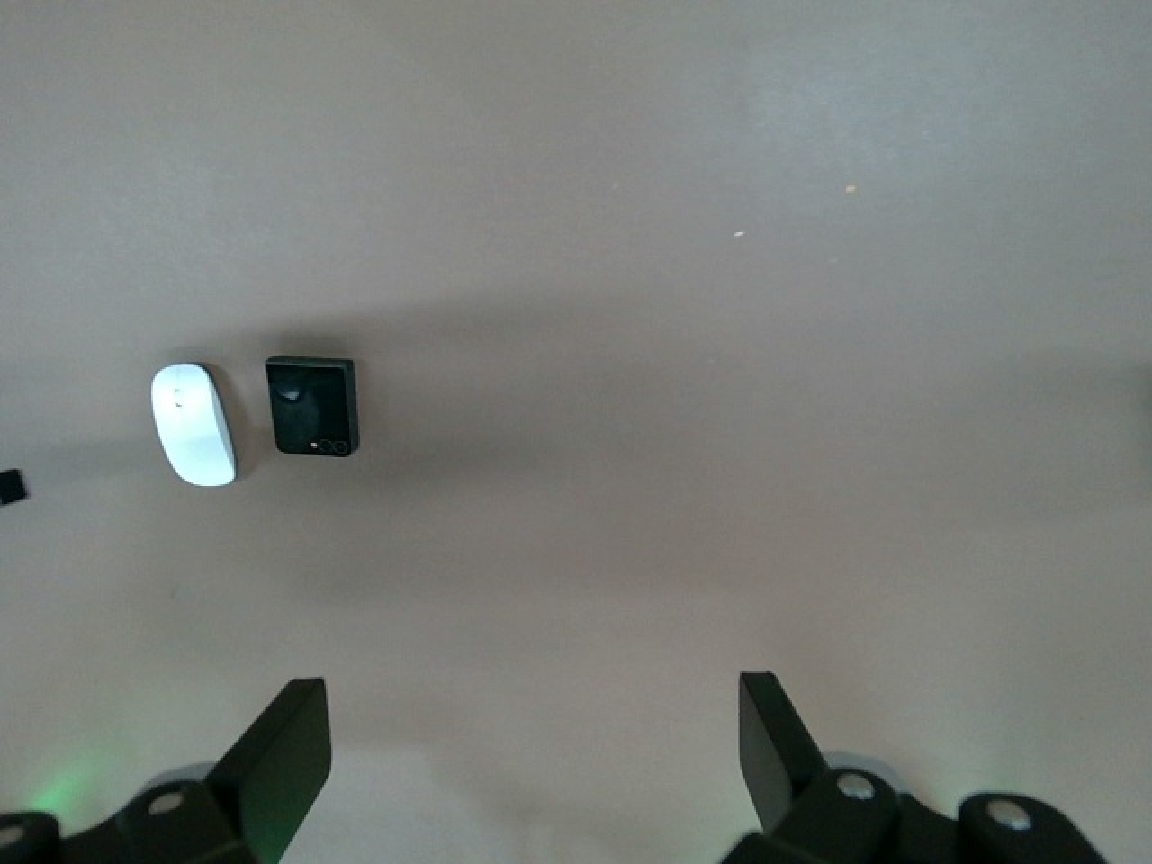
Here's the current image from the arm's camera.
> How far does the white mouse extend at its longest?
4 inches
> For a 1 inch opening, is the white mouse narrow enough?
no
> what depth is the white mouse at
23 inches
